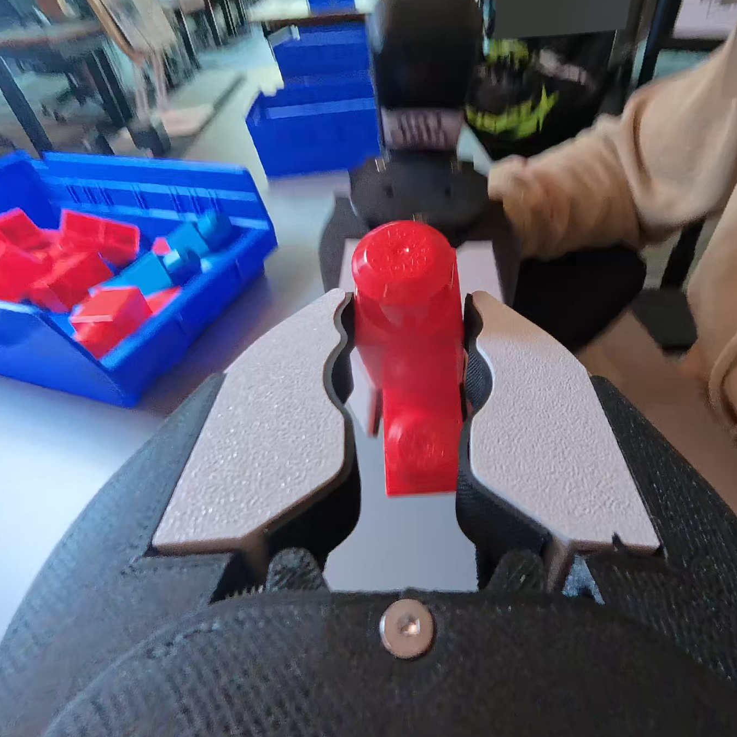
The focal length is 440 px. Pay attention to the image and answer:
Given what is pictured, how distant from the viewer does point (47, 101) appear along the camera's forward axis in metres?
4.092

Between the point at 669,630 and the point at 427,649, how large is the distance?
0.030 meters

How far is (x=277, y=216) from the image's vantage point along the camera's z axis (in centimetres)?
54.9

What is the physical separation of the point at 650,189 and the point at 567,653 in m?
0.398

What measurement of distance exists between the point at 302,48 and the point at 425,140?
129.3 centimetres

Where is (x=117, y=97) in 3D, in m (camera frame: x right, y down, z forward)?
(-1.983, -2.215, 3.542)

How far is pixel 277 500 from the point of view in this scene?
72mm

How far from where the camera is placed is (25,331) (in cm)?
29.1

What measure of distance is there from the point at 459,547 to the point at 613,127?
360mm

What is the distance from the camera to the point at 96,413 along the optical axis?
35.0cm

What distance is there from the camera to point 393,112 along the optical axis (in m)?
0.195

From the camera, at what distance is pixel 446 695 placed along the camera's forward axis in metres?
0.048

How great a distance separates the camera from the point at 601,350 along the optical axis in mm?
326

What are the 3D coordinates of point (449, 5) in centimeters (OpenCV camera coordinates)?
(3.0, -13.5, 14.7)

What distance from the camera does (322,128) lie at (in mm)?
653

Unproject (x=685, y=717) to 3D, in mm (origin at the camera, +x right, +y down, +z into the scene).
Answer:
(32, 34, 44)

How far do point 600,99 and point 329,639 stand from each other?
1.057m

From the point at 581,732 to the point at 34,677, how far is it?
59 mm
